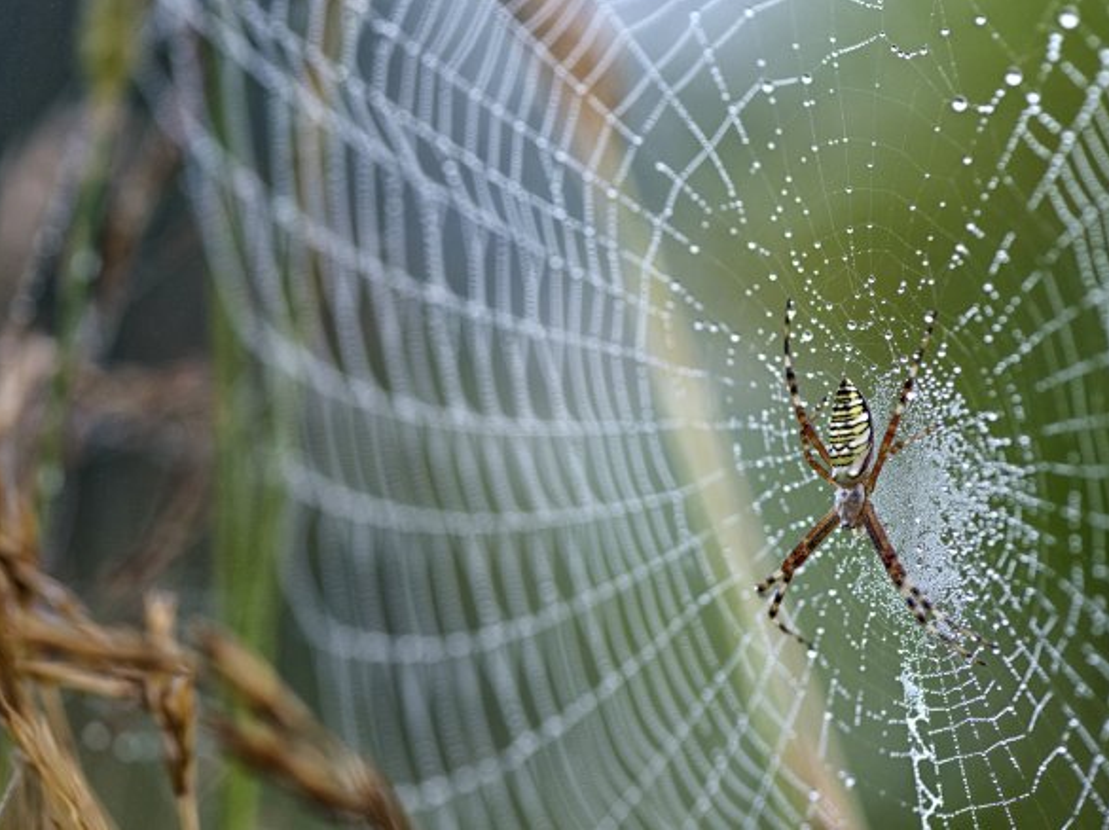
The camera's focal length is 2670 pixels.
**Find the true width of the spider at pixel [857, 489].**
To fit around the spider at pixel [857, 489], the fingers should spread 2.4 centimeters.

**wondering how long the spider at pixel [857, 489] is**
The span of the spider at pixel [857, 489] along its longest direction is 4.1 centimeters.

